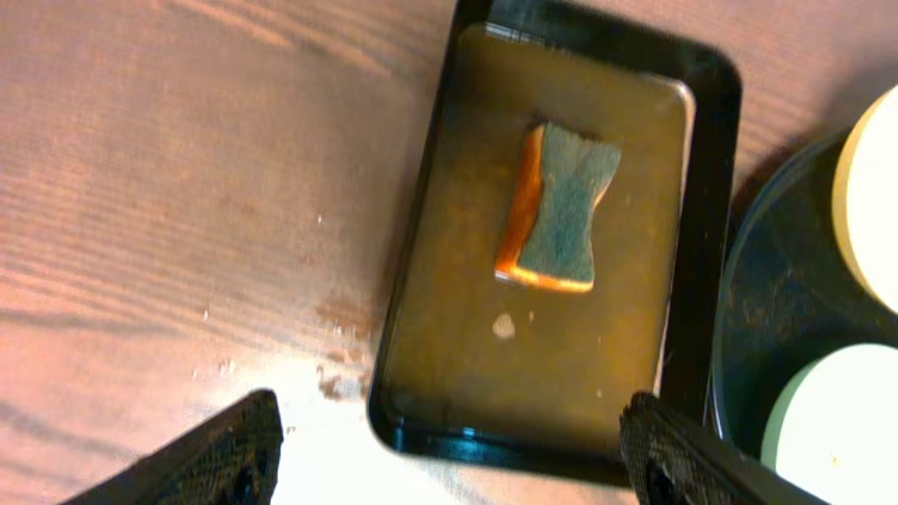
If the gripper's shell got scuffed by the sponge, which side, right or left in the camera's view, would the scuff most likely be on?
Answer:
right
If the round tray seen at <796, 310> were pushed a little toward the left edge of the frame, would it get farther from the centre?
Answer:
no
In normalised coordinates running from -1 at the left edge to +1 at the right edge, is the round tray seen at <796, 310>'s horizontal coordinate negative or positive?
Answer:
positive
